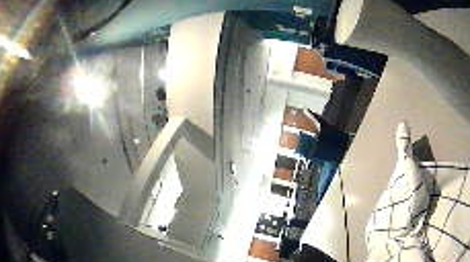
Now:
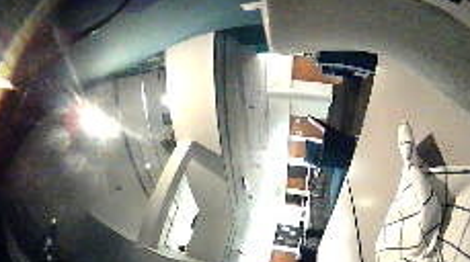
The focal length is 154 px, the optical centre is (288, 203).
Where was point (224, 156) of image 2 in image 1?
[215, 138]
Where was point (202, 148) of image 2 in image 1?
[193, 127]
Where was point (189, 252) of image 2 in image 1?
[170, 233]
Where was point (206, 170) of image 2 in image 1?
[195, 151]
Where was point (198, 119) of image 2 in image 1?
[193, 98]
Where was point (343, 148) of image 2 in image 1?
[337, 142]
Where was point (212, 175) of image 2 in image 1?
[200, 156]
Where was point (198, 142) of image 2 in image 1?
[190, 121]
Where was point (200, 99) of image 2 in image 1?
[198, 77]
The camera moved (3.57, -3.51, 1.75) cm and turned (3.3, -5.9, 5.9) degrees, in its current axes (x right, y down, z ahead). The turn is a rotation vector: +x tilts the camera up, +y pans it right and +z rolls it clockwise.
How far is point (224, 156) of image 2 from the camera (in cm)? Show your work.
Same point in image 1: (215, 138)
Lens distortion: too large to triangulate
Estimated depth ≈ 333.8 cm
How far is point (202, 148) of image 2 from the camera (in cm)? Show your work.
Same point in image 1: (193, 127)
Lens distortion: too large to triangulate
Estimated depth ≈ 328.5 cm
